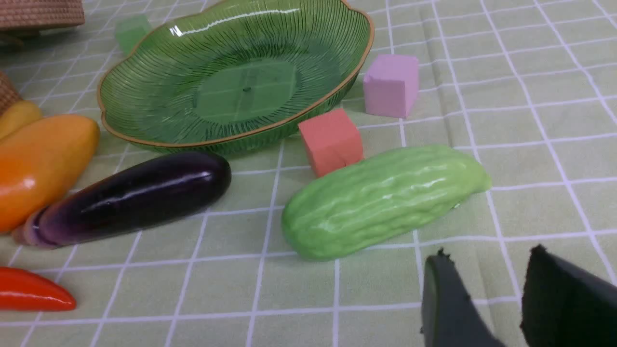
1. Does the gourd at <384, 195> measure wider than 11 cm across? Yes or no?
no
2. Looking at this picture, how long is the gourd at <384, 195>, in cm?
about 11.8 cm
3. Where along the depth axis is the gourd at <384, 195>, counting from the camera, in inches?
about 9.3 in
